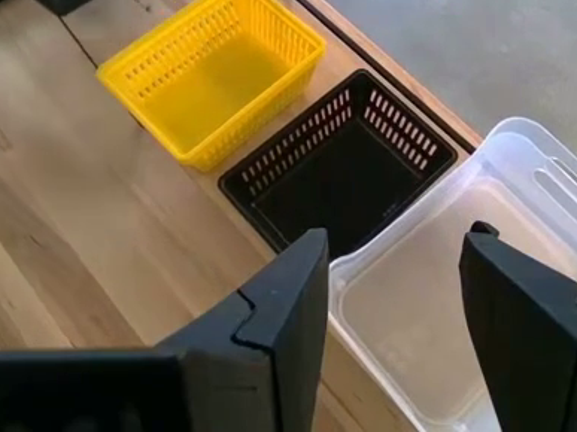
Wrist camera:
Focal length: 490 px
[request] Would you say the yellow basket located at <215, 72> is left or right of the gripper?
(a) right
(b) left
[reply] b
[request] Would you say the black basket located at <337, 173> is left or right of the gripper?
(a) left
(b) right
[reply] a
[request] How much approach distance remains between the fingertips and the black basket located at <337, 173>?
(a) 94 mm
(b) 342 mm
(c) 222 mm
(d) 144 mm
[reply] b
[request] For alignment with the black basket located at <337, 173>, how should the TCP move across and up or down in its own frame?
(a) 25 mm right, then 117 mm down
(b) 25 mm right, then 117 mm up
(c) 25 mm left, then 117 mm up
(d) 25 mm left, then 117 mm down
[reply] d
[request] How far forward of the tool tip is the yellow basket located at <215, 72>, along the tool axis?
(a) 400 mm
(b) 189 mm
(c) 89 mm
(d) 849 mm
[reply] a
